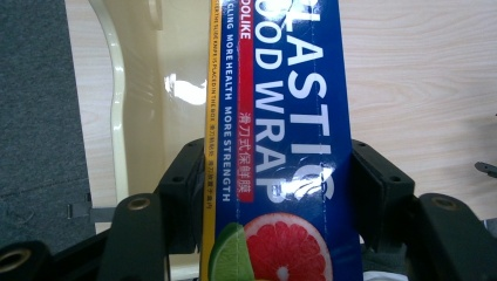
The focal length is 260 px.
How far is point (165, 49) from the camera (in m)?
0.357
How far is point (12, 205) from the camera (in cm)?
89.9
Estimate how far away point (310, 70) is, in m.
0.097
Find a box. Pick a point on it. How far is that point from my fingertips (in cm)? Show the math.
Where the fingertips would meet: pixel (270, 157), depth ≈ 11.4 cm
Box: pixel (280, 235), depth ≈ 8.0 cm
Ahead = object depth - fingertip depth = 8.0 - 11.4 = -3.4 cm
Right of the fingertips ≈ 0.1 cm
Down from the fingertips ≈ 2.3 cm
Distance = √(ahead² + right² + down²) = √((-3.4)² + 0.1² + 2.3²) = 4.1 cm
